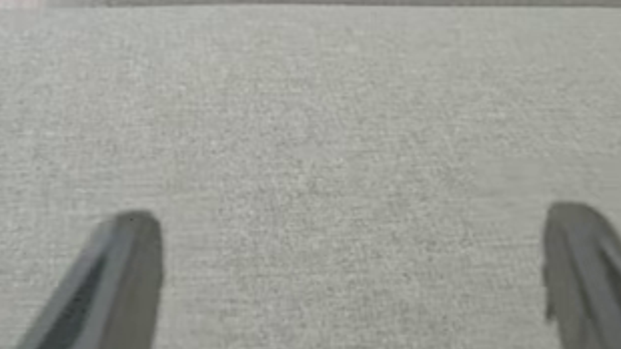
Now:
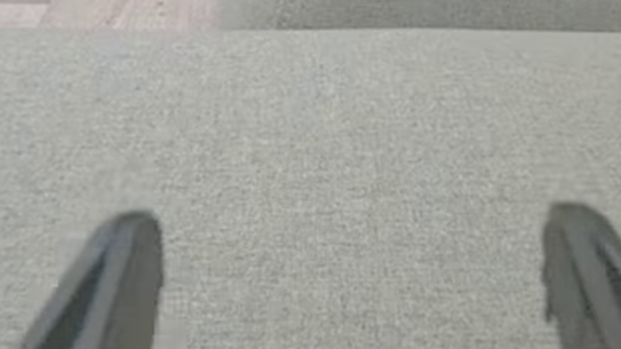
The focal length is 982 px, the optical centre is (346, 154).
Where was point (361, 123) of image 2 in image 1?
[164, 110]
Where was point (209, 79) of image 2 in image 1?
out of view
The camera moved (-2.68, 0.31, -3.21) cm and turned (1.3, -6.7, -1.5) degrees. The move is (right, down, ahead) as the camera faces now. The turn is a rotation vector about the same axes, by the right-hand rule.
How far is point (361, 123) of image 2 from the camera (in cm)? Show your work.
Match in image 1: (164, 110)
Lens distortion: small
Without the rotation = (164, 110) rotated by (-1.3, 6.7, 1.5) degrees = (282, 130)
Disparity in x = 282 - 361 = -79 px
Pixels from centre = 282 - 346 = -64 px
Depth = (focal length * move right - pixels from centre * move ahead) / disparity = (982 * (-2.68) - (-64) * (-3.21)) / (-79) = (-2631.76 - 205.44) / (-79) = -2837.2 / (-79) = 35.9 cm
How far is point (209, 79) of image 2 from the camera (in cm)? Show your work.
Match in image 1: out of view, so can't triangulate
Depth by eye: about 39.1 cm
